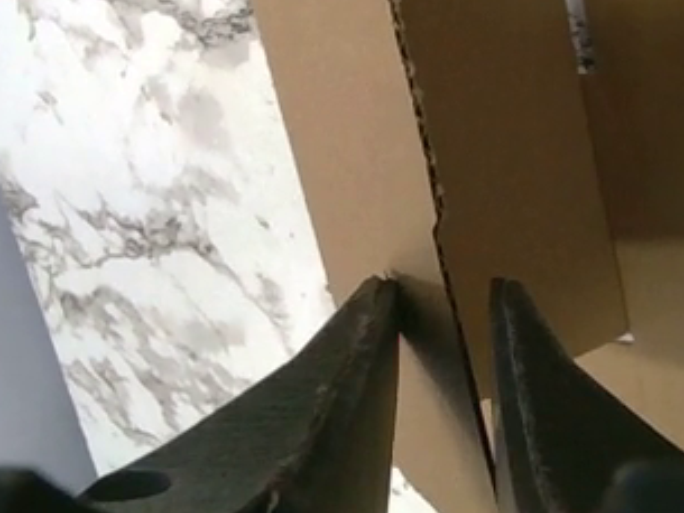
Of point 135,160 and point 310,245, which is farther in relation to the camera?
point 135,160

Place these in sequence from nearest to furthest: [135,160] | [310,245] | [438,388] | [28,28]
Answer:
[438,388] → [310,245] → [135,160] → [28,28]

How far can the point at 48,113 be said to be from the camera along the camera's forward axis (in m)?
0.41

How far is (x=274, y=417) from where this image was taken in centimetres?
9.3

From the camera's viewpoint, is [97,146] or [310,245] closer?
[310,245]

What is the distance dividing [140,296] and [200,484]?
34.4cm

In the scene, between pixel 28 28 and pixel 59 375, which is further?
pixel 59 375

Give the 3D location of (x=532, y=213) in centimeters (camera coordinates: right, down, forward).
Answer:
(3.7, -0.8, 18.5)

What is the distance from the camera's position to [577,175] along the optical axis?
0.20 metres

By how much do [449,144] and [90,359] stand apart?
351mm

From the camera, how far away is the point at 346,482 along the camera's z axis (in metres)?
0.08

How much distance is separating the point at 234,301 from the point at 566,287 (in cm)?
17.9

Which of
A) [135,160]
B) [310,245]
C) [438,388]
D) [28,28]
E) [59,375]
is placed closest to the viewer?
[438,388]

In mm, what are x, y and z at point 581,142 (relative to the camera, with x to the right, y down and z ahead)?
(50, -24, 197)

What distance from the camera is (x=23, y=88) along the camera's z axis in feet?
1.38

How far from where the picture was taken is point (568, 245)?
196mm

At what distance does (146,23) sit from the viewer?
1.066ft

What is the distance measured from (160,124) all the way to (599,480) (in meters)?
0.29

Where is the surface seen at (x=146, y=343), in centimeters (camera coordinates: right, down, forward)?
(-7.9, 3.5, 42.6)

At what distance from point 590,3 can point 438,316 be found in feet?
0.26

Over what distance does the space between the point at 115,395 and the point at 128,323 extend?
2.32 inches

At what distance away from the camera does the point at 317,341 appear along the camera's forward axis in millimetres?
117

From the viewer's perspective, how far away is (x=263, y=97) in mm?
290
